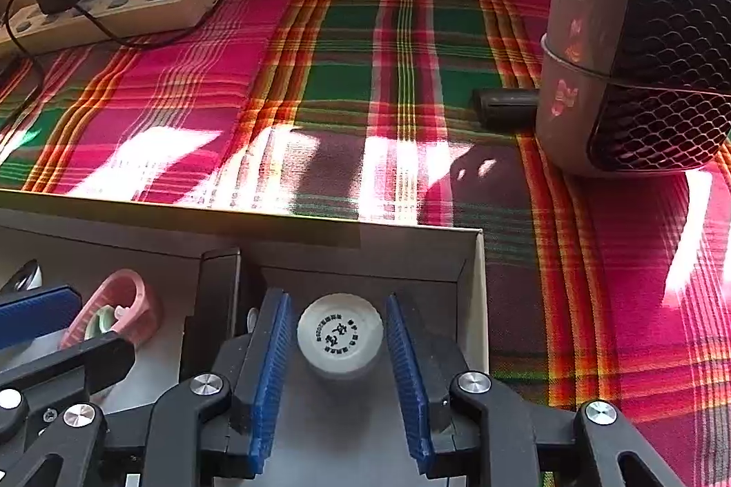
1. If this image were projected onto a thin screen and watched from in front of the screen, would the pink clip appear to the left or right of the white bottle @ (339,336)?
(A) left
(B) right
A
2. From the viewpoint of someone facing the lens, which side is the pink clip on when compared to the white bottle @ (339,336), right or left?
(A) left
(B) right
B
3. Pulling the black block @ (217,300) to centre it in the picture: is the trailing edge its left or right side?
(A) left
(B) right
A
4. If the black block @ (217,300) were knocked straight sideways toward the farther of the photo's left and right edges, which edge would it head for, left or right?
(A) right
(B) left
A
